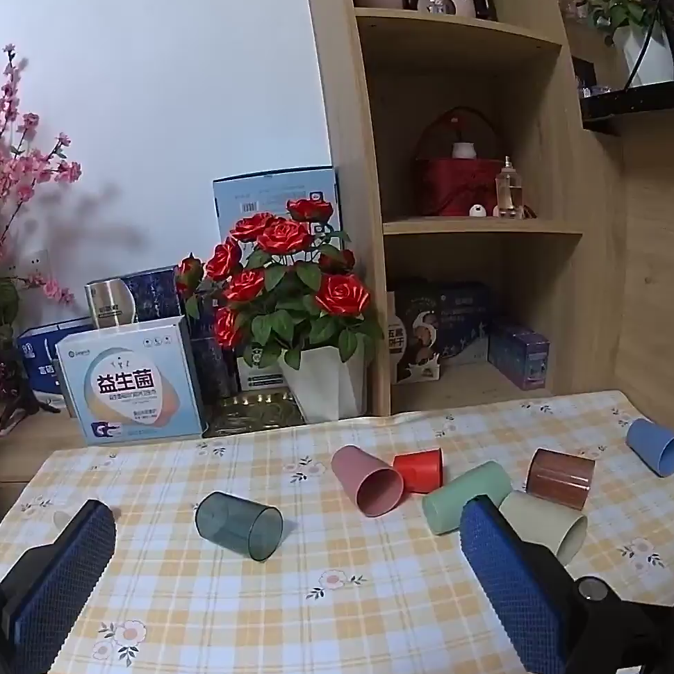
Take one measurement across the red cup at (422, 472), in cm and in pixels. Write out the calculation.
Real size ≈ 5.7 cm
Opposite edges: (401, 476), (443, 469)
Apparent size = √((443 - 401)² + (476 - 469)²) = 43 px
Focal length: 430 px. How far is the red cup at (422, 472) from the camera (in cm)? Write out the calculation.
Distance = focal length × real size / apparent size = 430 × 5.7 / 43 = 57.0 cm
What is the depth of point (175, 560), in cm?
50.3
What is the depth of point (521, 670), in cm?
28.8
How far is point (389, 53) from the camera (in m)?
0.67
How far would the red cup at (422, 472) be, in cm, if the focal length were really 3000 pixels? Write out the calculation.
Distance = focal length × real size / apparent size = 3000 × 5.7 / 43 = 397.7 cm
